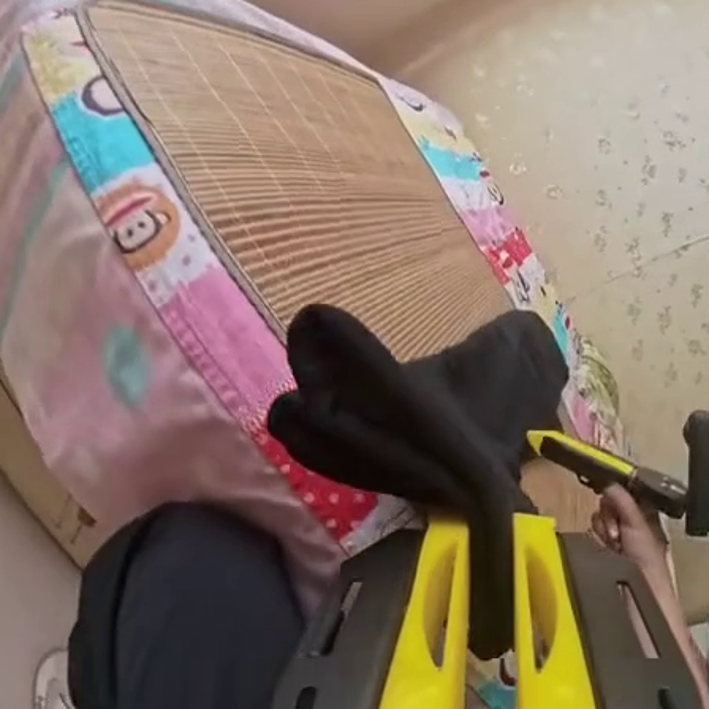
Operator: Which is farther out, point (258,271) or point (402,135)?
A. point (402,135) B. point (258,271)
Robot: A. point (402,135)
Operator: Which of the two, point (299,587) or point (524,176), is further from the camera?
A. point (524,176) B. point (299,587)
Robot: A. point (524,176)
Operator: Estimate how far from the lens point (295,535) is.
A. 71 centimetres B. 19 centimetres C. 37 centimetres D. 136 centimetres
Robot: C. 37 centimetres
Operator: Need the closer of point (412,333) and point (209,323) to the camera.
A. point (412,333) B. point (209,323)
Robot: B. point (209,323)
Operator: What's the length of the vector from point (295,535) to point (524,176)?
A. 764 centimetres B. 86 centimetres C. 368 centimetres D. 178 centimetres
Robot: D. 178 centimetres
